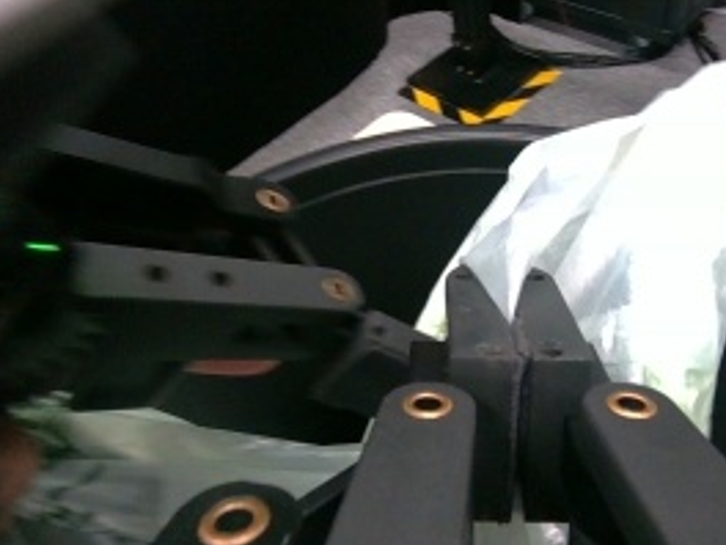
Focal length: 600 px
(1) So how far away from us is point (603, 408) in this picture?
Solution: 6.7 centimetres
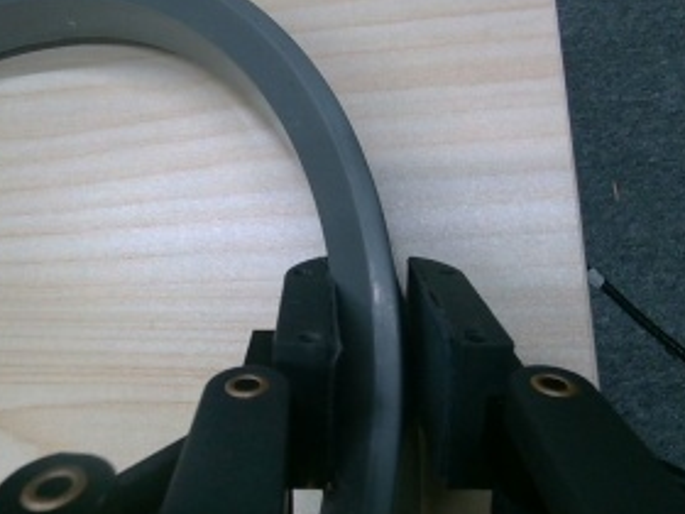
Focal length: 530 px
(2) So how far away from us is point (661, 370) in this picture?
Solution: 69.2 centimetres
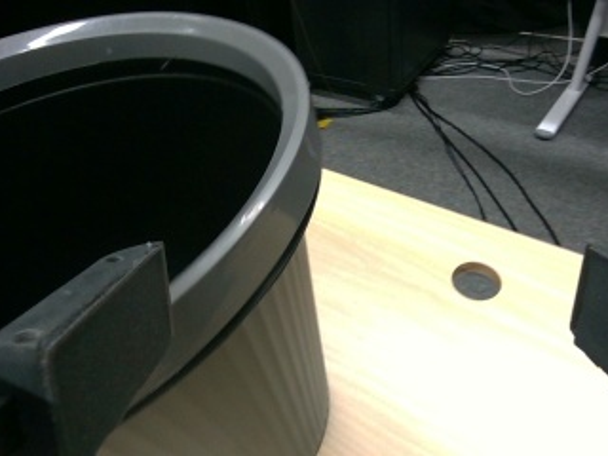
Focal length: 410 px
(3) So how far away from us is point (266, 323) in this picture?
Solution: 17.5 centimetres
